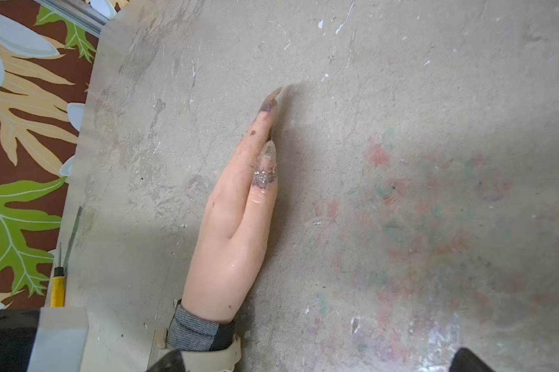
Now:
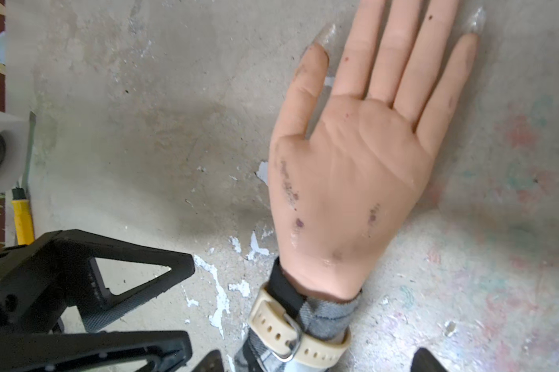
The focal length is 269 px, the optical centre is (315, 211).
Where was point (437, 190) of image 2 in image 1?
[333, 208]
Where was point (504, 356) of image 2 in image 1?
[397, 343]
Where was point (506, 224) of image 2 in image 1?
[380, 224]
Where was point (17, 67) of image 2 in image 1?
[77, 176]
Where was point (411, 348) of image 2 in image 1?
[329, 351]
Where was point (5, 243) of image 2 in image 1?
[41, 319]
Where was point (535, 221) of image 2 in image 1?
[399, 218]
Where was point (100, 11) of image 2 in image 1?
[133, 129]
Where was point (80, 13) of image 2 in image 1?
[121, 133]
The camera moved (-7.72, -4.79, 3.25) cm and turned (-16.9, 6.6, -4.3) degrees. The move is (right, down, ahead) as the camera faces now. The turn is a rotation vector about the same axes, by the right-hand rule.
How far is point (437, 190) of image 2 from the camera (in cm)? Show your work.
Match in image 1: (333, 208)
Lens distortion: small
With the camera's turn undone = (333, 208) rotated by (16.9, -6.6, 4.3) degrees = (305, 126)
Parallax in x = 305 - 437 = -132 px
Pixels from centre = 305 - 315 = -10 px
Depth = (focal length * move right - pixels from centre * move ahead) / parallax = (269 * (-7.72) - (-10) * 3.25) / (-132) = (-2076.68 - (-32.5)) / (-132) = -2044.18 / (-132) = 15.5 cm
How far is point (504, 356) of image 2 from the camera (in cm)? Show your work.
Match in image 1: (397, 343)
Lens distortion: small, but non-square pixels can throw off triangulation
Depth by eye ~ 14.5 cm
